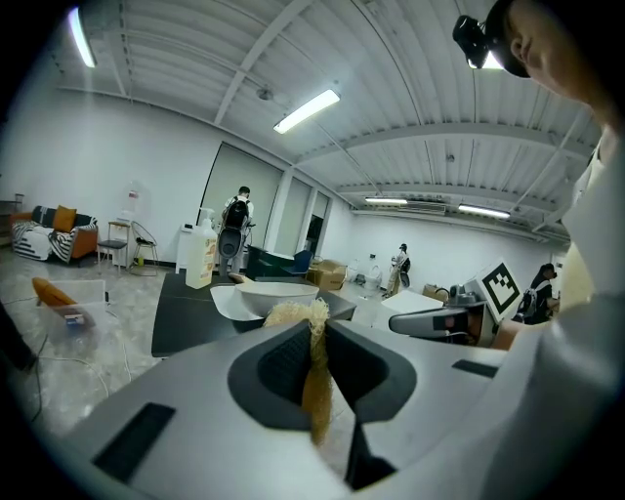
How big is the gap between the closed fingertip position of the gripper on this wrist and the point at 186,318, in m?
0.44

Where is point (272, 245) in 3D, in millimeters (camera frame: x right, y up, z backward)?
(-1064, 66, -3581)

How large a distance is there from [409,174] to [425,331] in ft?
11.66

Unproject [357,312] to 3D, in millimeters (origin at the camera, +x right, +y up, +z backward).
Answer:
(772, -1170, -2513)

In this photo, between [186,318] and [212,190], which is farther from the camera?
[212,190]

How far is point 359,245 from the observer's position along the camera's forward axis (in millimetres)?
5101

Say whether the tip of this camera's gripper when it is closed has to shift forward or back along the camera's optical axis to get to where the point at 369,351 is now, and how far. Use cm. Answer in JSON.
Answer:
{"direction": "back", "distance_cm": 4.7}

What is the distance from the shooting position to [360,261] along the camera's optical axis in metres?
4.98

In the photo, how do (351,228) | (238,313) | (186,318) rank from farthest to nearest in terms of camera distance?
(351,228)
(238,313)
(186,318)

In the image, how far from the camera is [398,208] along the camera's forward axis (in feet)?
13.22

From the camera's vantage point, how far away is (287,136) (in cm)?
250.5

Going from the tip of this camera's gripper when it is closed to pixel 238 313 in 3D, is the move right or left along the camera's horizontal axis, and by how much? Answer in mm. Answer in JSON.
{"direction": "left", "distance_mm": 257}

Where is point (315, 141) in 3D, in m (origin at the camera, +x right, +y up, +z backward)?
(0.005, 2.114, -2.523)

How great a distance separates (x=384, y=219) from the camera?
4614mm

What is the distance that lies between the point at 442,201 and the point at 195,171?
5568mm

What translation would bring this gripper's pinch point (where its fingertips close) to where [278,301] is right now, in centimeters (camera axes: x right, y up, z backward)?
(-11.2, -9.6, -28.4)

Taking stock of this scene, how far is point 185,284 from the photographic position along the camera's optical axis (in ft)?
1.53

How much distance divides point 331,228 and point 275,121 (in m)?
3.34

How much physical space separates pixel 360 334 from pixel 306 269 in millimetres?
2762

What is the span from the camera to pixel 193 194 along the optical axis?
2.23 m

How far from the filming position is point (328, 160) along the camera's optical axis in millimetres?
3048

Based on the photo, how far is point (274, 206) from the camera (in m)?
3.51

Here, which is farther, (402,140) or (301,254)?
(301,254)

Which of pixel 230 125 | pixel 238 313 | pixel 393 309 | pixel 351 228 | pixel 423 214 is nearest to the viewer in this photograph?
pixel 238 313

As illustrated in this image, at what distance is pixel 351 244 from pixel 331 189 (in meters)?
2.15

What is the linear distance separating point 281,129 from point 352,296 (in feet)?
11.74

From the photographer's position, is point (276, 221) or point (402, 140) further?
point (276, 221)
